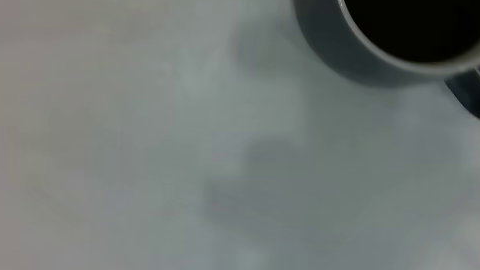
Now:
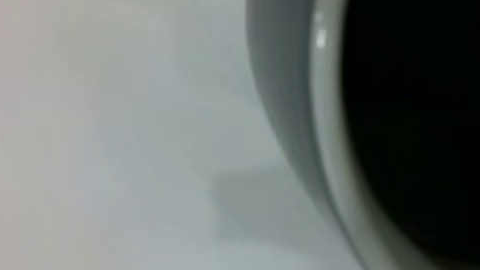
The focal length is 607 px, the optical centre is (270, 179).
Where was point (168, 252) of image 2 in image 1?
[199, 150]
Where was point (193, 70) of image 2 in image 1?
[180, 38]
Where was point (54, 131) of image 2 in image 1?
[118, 97]
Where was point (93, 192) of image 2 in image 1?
[148, 127]
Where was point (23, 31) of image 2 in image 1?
[89, 46]
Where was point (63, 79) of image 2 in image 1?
[116, 66]
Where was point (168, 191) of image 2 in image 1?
[188, 112]
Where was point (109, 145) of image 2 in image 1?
[149, 95]
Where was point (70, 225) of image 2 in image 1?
[140, 152]
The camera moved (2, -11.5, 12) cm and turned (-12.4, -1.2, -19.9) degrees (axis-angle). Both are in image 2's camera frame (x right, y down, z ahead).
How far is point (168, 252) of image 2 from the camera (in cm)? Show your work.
Same point in image 1: (199, 150)
Lens distortion: small
Corrected for the turn = (199, 150) rotated by (12.4, 1.2, 19.9) degrees = (247, -4)
Parallax in y = -4 − 252 = -256 px
Pixels from centre = -4 − 179 = -183 px
Depth = (focal length × move down − pixels from centre × move ahead) ÷ parallax = (607 × (-11.5) − (-183) × 12) ÷ (-256) = (-6980.5 − (-2196)) ÷ (-256) = -4784.5 ÷ (-256) = 18.7 cm
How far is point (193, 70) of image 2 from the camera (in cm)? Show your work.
Same point in image 1: (180, 38)
Lens distortion: small
Corrected for the turn = (180, 38) rotated by (12.4, 1.2, 19.9) degrees = (267, -130)
Parallax in y = -130 − 70 = -200 px
Pixels from centre = -130 − 179 = -309 px
Depth = (focal length × move down − pixels from centre × move ahead) ÷ parallax = (607 × (-11.5) − (-309) × 12) ÷ (-200) = (-6980.5 − (-3708)) ÷ (-200) = -3272.5 ÷ (-200) = 16.4 cm
